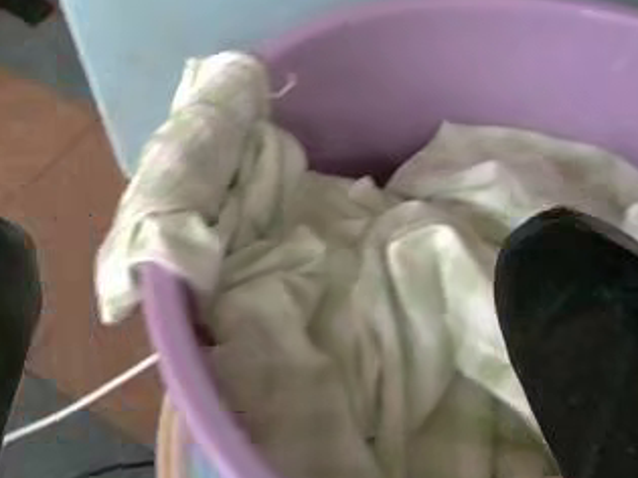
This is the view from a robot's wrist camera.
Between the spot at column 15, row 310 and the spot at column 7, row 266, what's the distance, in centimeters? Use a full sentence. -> The distance of the spot at column 15, row 310 from the spot at column 7, row 266 is about 0.6 centimeters.
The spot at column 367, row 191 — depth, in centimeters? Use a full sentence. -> The spot at column 367, row 191 lies at roughly 42.1 centimeters from the camera.
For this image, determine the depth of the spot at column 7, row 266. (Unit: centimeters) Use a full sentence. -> In camera coordinates, the spot at column 7, row 266 has a depth of 9.0 centimeters.
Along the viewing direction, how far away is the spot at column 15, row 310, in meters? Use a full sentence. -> Looking through the camera, the spot at column 15, row 310 is about 0.093 meters away.
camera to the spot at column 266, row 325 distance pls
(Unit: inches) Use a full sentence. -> In this image, the depth of the spot at column 266, row 325 is roughly 12.9 inches.
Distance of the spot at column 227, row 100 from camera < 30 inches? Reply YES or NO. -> YES
